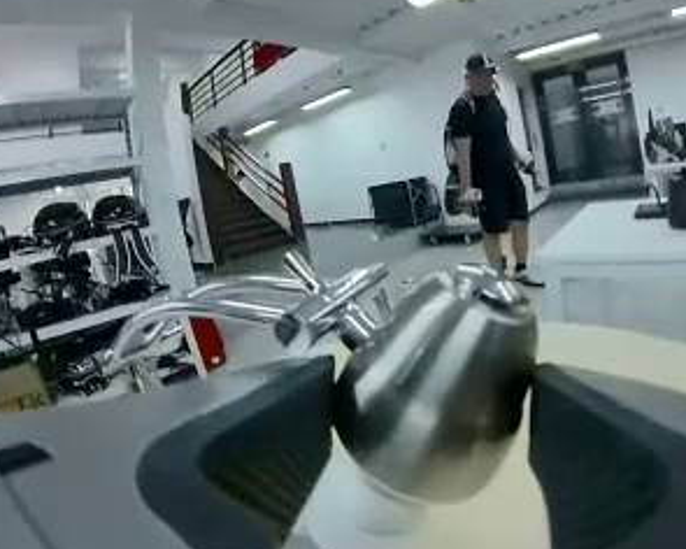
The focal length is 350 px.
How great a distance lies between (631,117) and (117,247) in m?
6.45

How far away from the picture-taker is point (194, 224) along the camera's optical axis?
15.932 ft

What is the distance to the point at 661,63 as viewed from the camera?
3220 mm

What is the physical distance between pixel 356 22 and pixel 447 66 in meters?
1.54

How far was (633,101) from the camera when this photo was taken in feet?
12.26

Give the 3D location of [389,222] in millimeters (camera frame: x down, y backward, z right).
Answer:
(-774, -5224, 685)

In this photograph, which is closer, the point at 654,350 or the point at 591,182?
the point at 654,350

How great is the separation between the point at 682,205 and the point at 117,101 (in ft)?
10.01

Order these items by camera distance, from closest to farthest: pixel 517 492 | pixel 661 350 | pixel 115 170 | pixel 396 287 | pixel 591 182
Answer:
pixel 517 492, pixel 661 350, pixel 115 170, pixel 396 287, pixel 591 182

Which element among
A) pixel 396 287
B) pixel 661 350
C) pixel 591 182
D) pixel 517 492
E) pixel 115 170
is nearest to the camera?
pixel 517 492

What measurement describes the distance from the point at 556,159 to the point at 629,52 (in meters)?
2.19

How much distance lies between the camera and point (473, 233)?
4.36 m

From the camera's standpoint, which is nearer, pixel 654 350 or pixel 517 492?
pixel 517 492

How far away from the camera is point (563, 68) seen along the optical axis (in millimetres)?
4221

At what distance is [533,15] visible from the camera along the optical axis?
3.35 m

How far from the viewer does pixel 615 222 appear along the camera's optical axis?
1.01 meters

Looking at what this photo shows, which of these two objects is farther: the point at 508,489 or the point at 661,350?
the point at 661,350

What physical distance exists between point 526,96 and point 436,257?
131.64 inches

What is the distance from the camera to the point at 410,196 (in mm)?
4824

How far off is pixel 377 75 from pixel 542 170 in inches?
126.50

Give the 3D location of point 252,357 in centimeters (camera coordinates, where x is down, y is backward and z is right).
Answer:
(61.2, -269.8, -67.1)

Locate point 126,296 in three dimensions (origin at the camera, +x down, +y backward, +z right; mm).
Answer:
(182, -2213, -1372)

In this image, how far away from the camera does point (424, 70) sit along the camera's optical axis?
14.392ft
